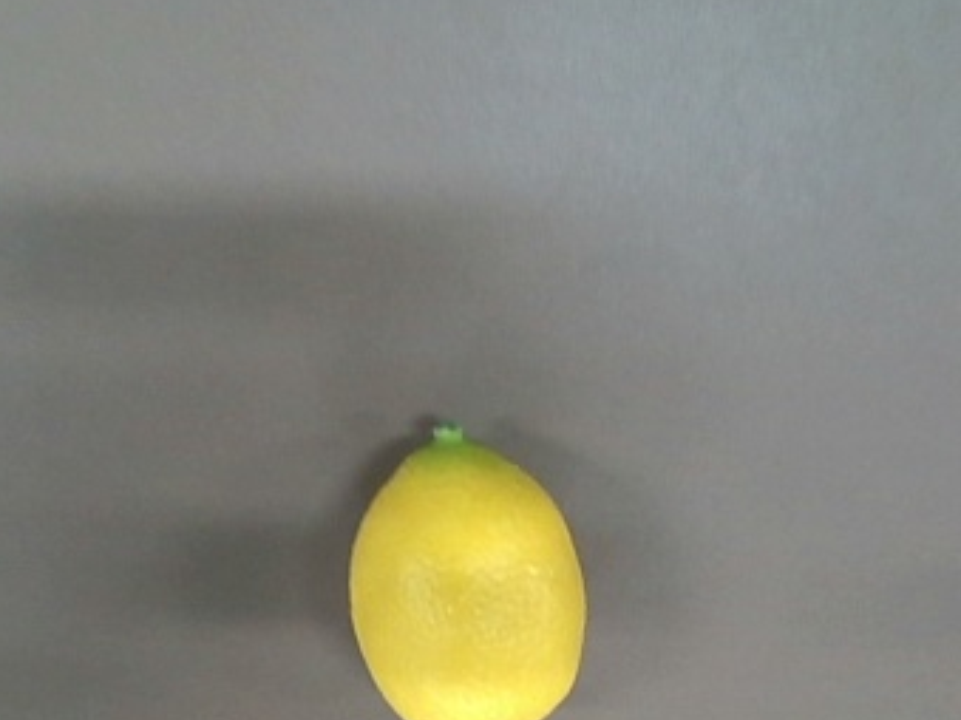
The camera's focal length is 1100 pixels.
Is the lemon more than 5 cm wide, edge to edge?
A) No
B) Yes
B) Yes
How far away from the viewer does the lemon sit?
A) 27.8 cm
B) 16.2 cm
A) 27.8 cm
